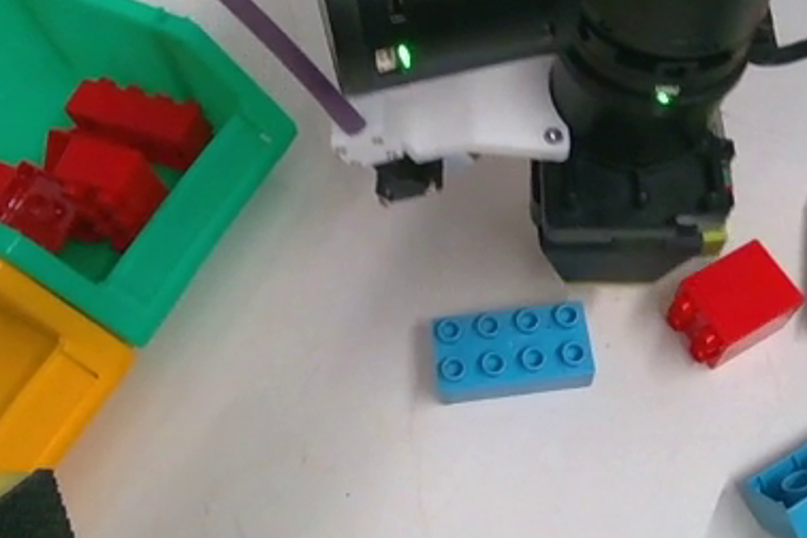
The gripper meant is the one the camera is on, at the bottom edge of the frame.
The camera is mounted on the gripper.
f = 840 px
Measured only along the gripper's pointing direction, how far away from the fingertips is the blue brick located at 492,353? Reply in plain English.
Projected onto the approach axis, the distance from the fingertips to the blue brick located at 492,353 comes to 20.7 centimetres.
Sideways distance, fingertips to the blue brick located at 492,353? Reply in plain English.
The arm's lateral step to align the jaws with the blue brick located at 492,353 is 0.9 centimetres right.
